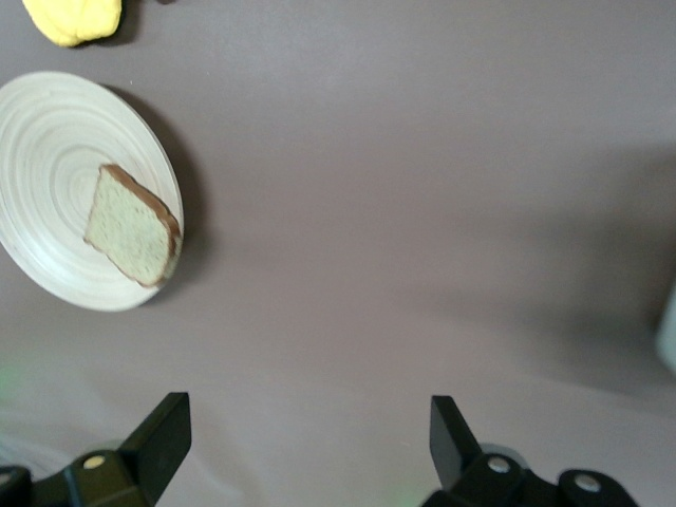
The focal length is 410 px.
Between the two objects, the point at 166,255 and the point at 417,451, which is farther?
the point at 417,451

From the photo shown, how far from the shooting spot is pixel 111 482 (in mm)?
98

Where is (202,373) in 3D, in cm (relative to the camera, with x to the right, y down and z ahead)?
(-20.4, 17.5, 60.1)

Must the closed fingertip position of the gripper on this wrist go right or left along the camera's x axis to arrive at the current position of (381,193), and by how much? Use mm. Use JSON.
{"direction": "right", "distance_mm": 57}

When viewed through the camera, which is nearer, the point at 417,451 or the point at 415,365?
the point at 415,365

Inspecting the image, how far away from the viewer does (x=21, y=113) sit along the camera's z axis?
19.72 inches

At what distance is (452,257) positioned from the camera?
0.465m

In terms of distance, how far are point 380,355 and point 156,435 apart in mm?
423

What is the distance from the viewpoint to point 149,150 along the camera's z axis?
1.556 feet

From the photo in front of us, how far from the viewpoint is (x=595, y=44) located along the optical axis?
37.4 cm

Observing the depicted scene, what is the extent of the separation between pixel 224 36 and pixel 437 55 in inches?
9.16

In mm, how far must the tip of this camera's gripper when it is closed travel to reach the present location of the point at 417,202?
329

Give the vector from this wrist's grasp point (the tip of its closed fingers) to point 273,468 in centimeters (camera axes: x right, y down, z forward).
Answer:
(-9.4, 27.0, 46.5)

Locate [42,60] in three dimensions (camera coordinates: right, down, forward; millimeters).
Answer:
(-373, -244, 508)

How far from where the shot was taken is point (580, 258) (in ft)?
1.426

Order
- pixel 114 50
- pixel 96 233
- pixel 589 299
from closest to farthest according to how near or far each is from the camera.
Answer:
pixel 589 299 < pixel 114 50 < pixel 96 233

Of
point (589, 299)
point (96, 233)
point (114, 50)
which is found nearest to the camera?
point (589, 299)

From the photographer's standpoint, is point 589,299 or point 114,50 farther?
point 114,50

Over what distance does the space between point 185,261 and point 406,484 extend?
442 mm

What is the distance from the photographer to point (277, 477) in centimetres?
63.3

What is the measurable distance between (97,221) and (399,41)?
42.9cm

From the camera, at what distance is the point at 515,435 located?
51.8 cm

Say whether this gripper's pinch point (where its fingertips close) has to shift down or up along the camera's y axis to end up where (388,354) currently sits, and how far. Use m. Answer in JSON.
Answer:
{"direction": "down", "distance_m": 0.067}

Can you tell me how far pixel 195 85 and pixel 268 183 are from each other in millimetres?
140

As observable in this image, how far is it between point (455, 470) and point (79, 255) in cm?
60.9

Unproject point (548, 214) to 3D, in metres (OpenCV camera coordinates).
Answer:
(0.219, -0.042, 0.428)

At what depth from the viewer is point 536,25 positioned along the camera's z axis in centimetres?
38.0
